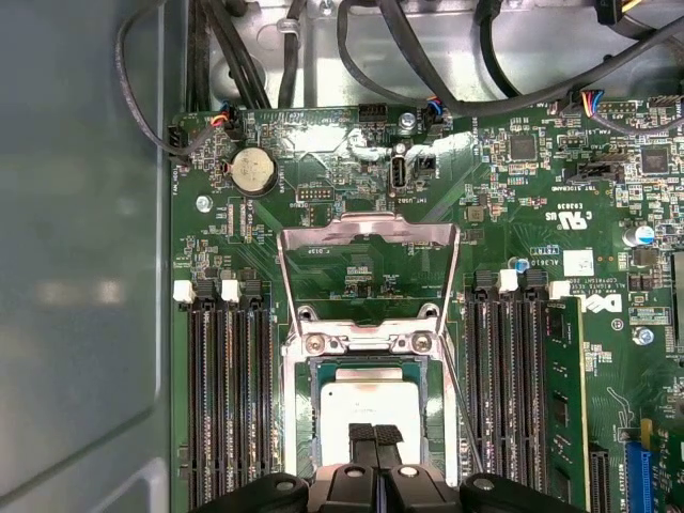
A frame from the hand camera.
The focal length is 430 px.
Operator: From where this photo was taken, how far away is the spot at column 187, row 118 in m? Roughly is fine.
Robot: 0.20 metres.
Operator: Depth-wise, how much farther is the green motherboard at pixel column 514, row 213 than the case wall at pixel column 75, row 268 in m? Roughly is fine.
Robot: 0.06 metres.
Operator: Report the depth value at the spot at column 564, row 175. [m] Roughly is fine.
Robot: 0.19 metres.
Operator: How far from the camera would you say the spot at column 74, row 74 is in m? Roughly is fine.
Robot: 0.13 metres.
Operator: What's the range from the camera to the spot at column 374, row 199 in m? Roughly is fine.
Robot: 0.19 metres.
